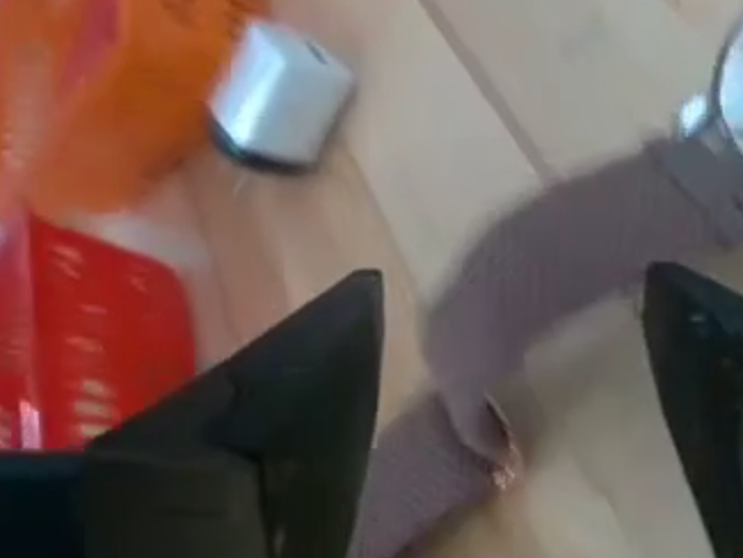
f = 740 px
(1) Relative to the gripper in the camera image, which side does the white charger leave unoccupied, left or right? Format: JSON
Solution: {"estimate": "right"}
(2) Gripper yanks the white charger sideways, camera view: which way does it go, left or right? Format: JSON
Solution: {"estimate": "right"}
